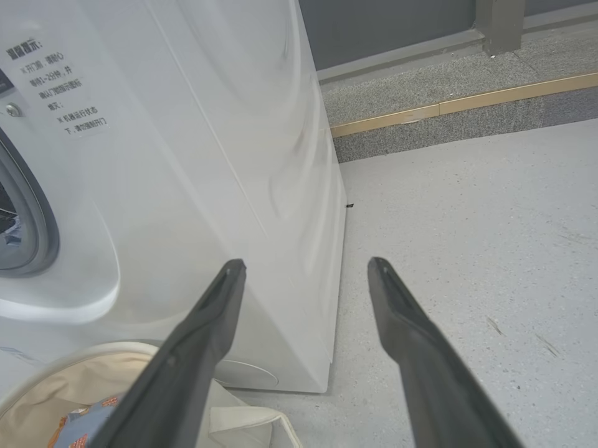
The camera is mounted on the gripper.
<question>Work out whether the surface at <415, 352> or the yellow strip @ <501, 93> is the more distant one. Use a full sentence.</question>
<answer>Of the pair the surface at <415, 352> and the yellow strip @ <501, 93>, the one farther out is the yellow strip @ <501, 93>.</answer>
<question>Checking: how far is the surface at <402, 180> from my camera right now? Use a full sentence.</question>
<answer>By my estimate, the surface at <402, 180> is 0.747 metres from the camera.</answer>
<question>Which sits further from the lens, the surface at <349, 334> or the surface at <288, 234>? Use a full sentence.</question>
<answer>Depth comparison of the surface at <288, 234> and the surface at <349, 334>: the farther is the surface at <349, 334>.</answer>
